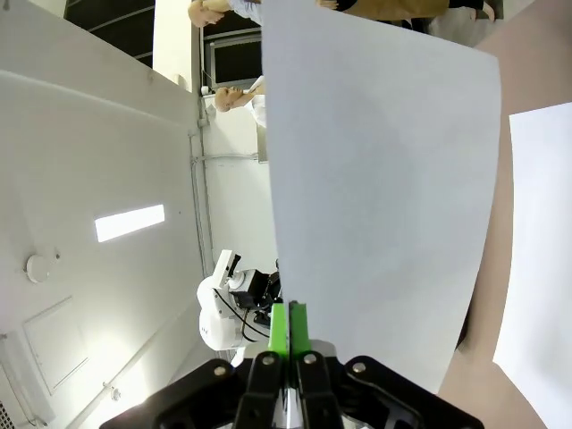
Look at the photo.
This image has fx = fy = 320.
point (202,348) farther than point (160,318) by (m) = 1.00
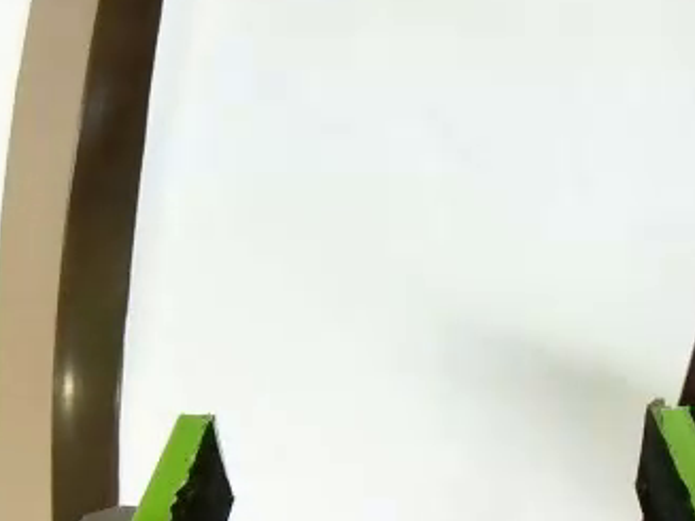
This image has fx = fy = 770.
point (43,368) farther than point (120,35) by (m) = 0.08
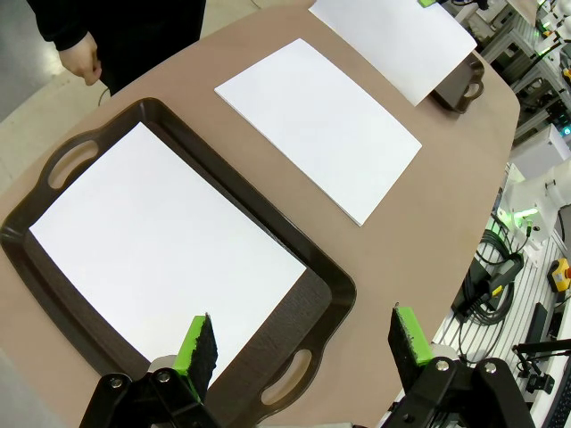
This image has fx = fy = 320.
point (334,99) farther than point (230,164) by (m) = 0.09
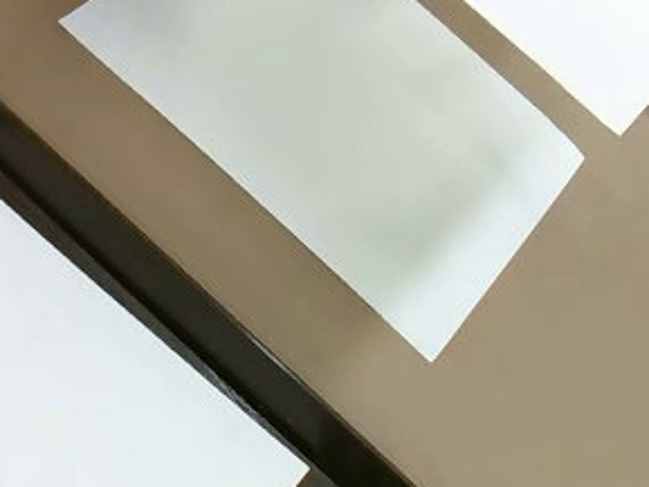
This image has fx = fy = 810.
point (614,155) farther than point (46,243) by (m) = 0.20
